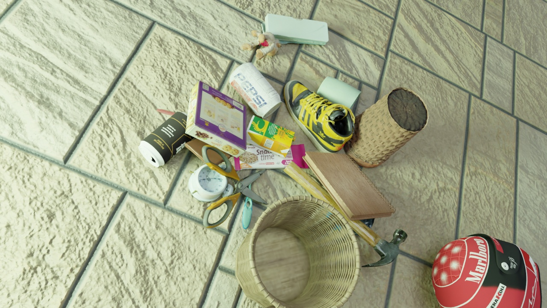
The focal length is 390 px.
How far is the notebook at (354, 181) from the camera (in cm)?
96.4
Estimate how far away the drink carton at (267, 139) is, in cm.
98.9
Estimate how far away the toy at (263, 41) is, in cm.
109.7
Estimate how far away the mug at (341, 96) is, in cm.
110.9
